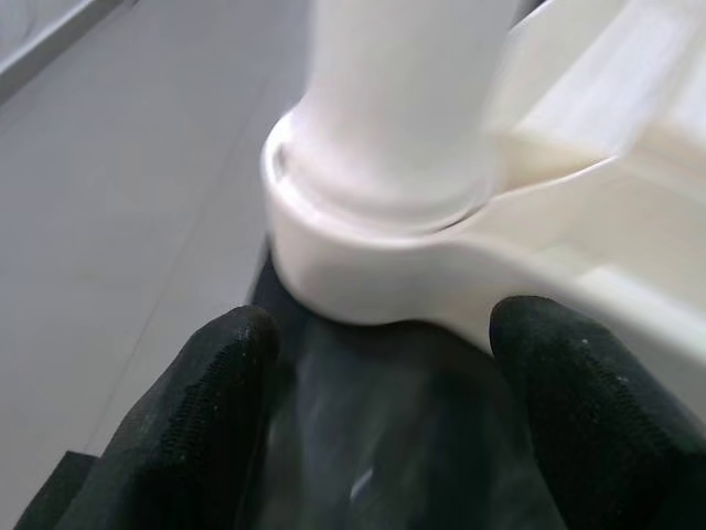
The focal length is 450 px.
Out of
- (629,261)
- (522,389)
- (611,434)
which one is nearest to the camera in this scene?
(611,434)

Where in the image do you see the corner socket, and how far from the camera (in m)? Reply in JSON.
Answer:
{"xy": [375, 237], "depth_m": 0.095}

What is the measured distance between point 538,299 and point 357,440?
53 mm

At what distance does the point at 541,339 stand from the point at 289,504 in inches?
2.60

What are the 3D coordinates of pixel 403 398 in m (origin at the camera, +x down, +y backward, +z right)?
(0.034, -0.114, 0.011)

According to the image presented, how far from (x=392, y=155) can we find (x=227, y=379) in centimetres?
5.0

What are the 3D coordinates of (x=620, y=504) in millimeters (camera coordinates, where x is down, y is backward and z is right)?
(33, -62, 36)

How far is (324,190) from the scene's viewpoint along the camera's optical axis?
9.4cm

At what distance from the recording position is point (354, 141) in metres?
0.086

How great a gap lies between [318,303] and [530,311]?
0.054m

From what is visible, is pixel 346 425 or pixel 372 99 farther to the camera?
pixel 346 425

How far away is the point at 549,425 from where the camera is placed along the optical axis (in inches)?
3.01

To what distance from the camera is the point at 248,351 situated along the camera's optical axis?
0.082 metres

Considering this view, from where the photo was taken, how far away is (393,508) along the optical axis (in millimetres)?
102

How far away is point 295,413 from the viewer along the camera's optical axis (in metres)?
0.110

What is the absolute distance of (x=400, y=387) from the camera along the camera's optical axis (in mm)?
115

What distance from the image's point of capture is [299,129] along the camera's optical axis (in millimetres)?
95

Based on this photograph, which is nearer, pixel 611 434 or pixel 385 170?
pixel 611 434
